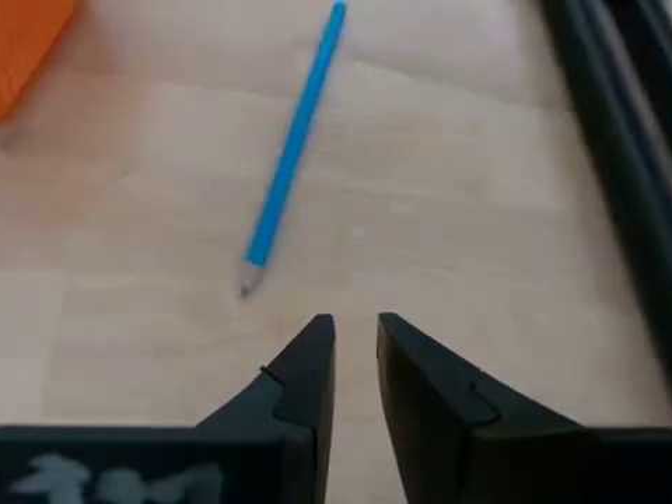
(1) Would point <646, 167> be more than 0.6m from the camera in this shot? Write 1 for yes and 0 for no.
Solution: 0
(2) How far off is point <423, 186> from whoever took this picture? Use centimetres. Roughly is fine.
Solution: ~21cm
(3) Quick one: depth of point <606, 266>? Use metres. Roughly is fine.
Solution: ~0.22m
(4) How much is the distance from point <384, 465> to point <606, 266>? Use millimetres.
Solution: ~147mm
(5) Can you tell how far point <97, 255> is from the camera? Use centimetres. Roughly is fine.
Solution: ~16cm
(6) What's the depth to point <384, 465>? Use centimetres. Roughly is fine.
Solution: ~16cm
